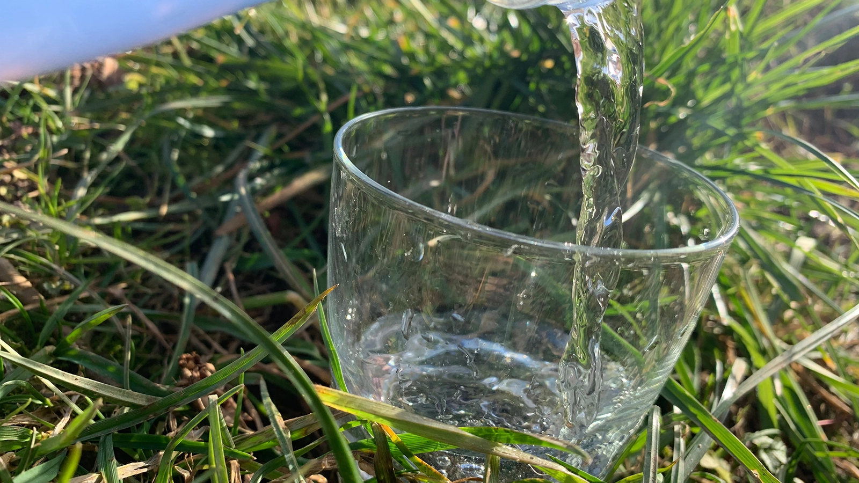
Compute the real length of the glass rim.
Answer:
3.1 inches
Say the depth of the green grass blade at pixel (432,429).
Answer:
7.1 inches
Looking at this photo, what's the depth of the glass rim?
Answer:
6.9 inches
